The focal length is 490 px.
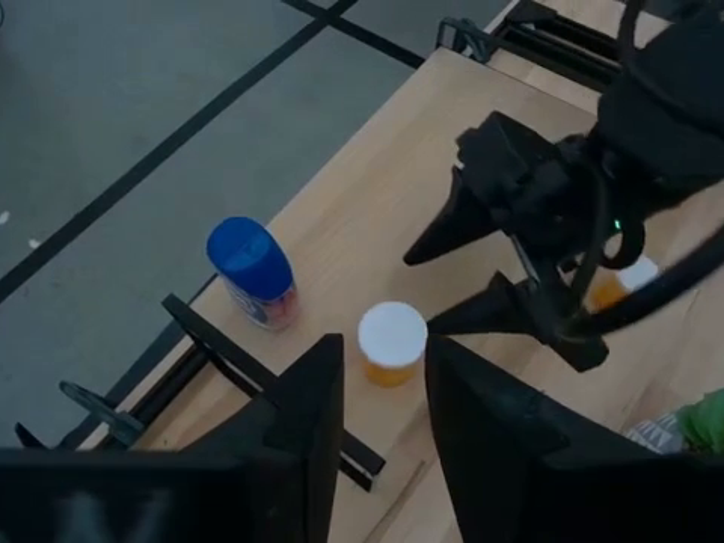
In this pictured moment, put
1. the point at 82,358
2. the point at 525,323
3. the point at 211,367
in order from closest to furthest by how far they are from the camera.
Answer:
the point at 525,323 < the point at 211,367 < the point at 82,358

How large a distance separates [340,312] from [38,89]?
2083mm

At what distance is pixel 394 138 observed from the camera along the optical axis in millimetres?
480

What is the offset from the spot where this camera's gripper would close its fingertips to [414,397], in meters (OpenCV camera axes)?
(0.032, 0.074, 0.255)

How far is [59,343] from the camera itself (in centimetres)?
141.1

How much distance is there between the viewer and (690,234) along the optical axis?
1.985 feet

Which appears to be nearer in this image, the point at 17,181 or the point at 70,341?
the point at 70,341

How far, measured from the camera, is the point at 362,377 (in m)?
0.370

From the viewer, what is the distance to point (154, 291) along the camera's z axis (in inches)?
58.69

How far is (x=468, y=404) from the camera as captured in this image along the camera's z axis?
0.260 feet

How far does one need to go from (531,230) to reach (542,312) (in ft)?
0.153

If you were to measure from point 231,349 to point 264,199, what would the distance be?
1.338 m

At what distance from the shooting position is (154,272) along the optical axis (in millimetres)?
1521

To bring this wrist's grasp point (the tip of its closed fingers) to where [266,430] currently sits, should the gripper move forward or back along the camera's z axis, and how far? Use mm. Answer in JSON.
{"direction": "back", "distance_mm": 46}

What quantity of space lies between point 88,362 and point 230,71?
1219 mm

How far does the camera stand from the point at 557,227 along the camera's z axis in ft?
0.897

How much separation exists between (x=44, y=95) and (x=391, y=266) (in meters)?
2.043

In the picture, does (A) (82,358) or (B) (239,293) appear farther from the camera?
(A) (82,358)

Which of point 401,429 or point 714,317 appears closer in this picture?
point 401,429

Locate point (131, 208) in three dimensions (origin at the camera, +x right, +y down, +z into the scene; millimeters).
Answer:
(-780, -212, 1627)

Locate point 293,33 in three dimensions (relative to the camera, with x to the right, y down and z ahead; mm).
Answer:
(-286, -986, 2019)

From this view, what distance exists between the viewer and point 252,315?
0.371 m

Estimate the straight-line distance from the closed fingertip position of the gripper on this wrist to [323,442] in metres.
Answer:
0.041

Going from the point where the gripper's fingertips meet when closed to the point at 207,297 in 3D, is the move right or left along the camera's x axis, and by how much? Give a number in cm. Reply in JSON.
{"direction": "left", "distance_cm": 13.3}

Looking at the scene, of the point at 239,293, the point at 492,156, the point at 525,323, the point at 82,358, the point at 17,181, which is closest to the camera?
the point at 492,156

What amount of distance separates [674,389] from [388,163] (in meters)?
0.382

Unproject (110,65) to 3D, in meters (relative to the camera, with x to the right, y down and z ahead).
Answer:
(-1.018, -0.834, 1.939)
